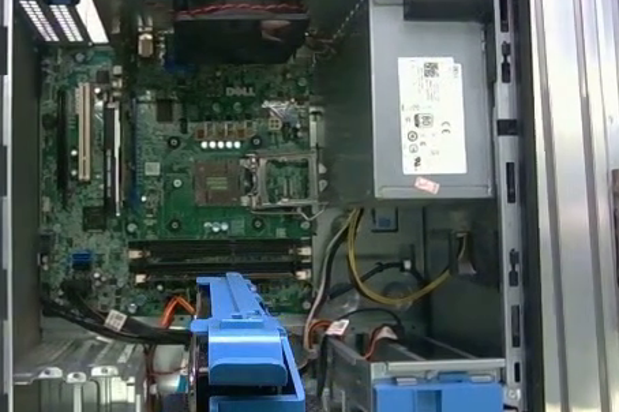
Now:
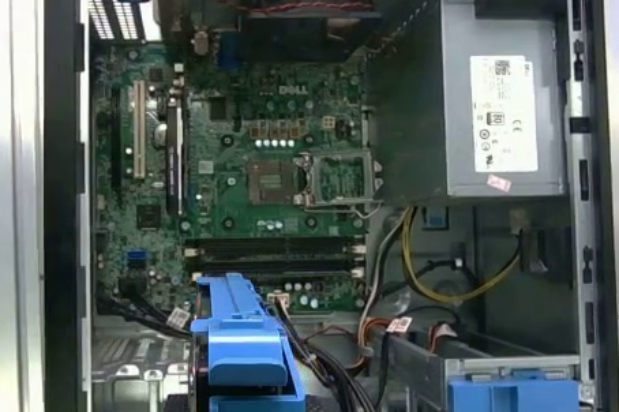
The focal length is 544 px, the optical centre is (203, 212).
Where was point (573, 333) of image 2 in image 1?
[501, 336]
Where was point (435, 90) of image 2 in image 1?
[365, 92]
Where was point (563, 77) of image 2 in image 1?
[491, 79]
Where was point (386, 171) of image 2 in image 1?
[330, 172]
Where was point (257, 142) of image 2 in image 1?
[202, 144]
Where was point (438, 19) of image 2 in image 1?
[367, 21]
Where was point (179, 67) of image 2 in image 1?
[118, 69]
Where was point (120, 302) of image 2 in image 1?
[64, 304]
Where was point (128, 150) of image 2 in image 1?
[74, 152]
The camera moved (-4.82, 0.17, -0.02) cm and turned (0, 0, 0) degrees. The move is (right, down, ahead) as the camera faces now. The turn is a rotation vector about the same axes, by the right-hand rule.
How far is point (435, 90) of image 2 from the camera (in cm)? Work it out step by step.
Same point in image 1: (365, 92)
Lens distortion: small
With the camera's turn undone = (365, 92) rotated by (0, 0, 0) degrees = (365, 92)
Shift in x = 365 − 435 = -70 px
Pixels from centre = 365 − 203 = 162 px
Depth = (focal length × move right − pixels from centre × move ahead) ÷ shift = (544 × (-4.82) − 162 × (-0.02)) ÷ (-70) = (-2622.08 − (-3.24)) ÷ (-70) = -2618.84 ÷ (-70) = 37.4 cm
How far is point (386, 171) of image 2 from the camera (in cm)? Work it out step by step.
Same point in image 1: (330, 172)
Lens distortion: small
With the camera's turn undone = (330, 172) rotated by (0, 0, 0) degrees = (330, 172)
Shift in x = 330 − 386 = -56 px
Pixels from centre = 330 − 203 = 127 px
Depth = (focal length × move right − pixels from centre × move ahead) ÷ shift = (544 × (-4.82) − 127 × (-0.02)) ÷ (-56) = (-2622.08 − (-2.54)) ÷ (-56) = -2619.54 ÷ (-56) = 46.8 cm
